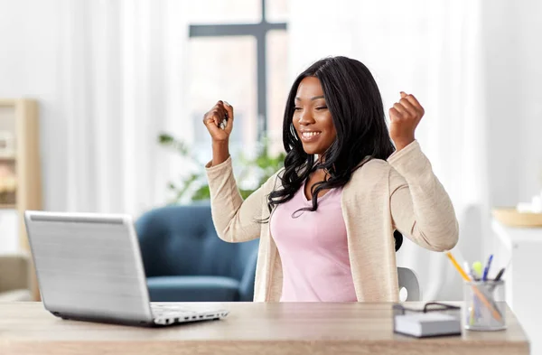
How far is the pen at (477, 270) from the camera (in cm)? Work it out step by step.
Edges: (476, 261), (479, 280)
Actual size across the view ~ 3.8 cm
Size in pixels = sqrt((479 - 476)**2 + (280 - 261)**2) = 19 px
Focal length ~ 890 px
Distance from the camera = focal length * actual size / size in pixels = 890 * 3.8 / 19 = 178.0 cm
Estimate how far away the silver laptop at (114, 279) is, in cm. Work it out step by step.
Edges: (43, 303), (227, 312)
Actual size across the view ~ 35.7 cm
Size in pixels = sqrt((227 - 43)**2 + (312 - 303)**2) = 184 px
Distance from the camera = focal length * actual size / size in pixels = 890 * 35.7 / 184 = 172.7 cm
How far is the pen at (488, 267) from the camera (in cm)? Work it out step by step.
Edges: (490, 254), (483, 281)
Actual size across the view ~ 5.4 cm
Size in pixels = sqrt((490 - 483)**2 + (281 - 254)**2) = 28 px
Distance from the camera = focal length * actual size / size in pixels = 890 * 5.4 / 28 = 171.6 cm
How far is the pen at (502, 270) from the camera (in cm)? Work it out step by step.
Edges: (509, 260), (495, 281)
Actual size across the view ~ 4.9 cm
Size in pixels = sqrt((509 - 495)**2 + (281 - 260)**2) = 25 px
Distance from the camera = focal length * actual size / size in pixels = 890 * 4.9 / 25 = 174.4 cm
